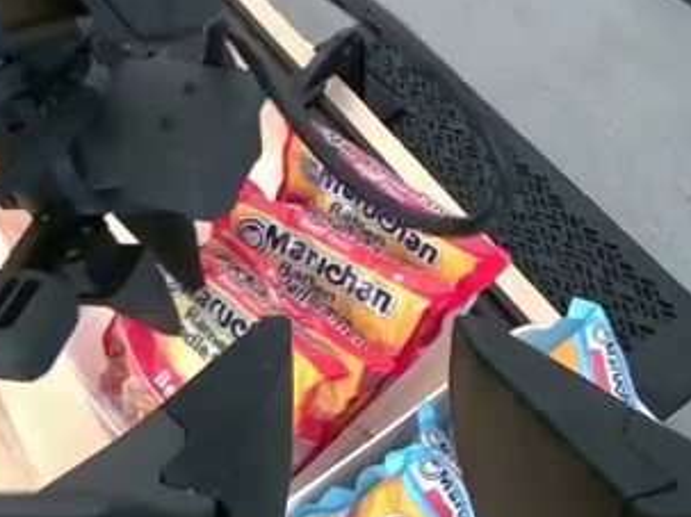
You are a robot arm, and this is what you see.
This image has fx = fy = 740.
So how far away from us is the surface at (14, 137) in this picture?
10.0 in
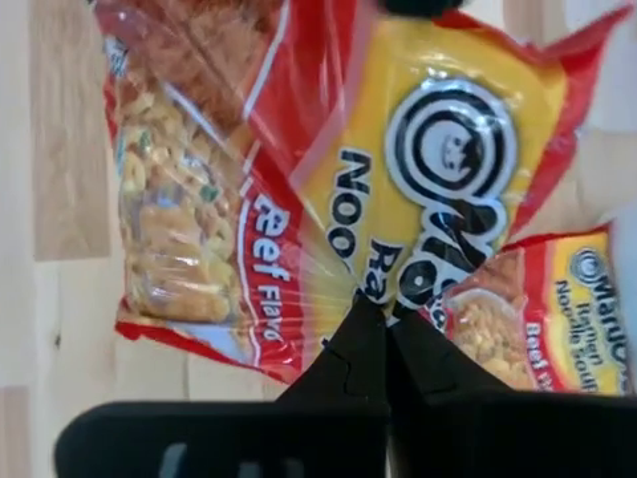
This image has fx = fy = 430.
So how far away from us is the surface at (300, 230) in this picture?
4.2 in
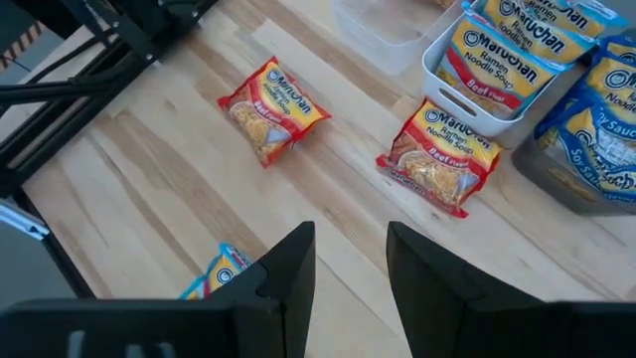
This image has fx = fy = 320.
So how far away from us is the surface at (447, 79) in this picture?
16.7 in
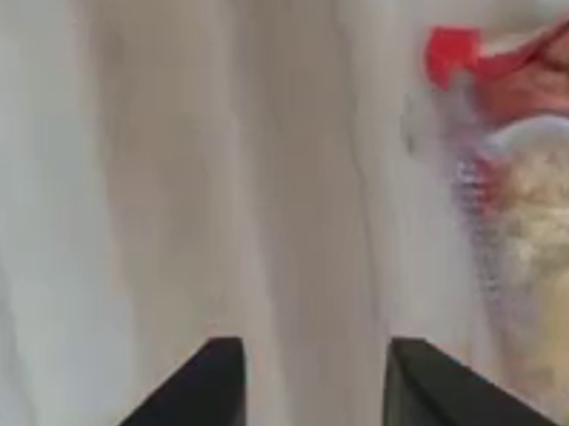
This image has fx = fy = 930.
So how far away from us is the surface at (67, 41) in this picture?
11.0 in
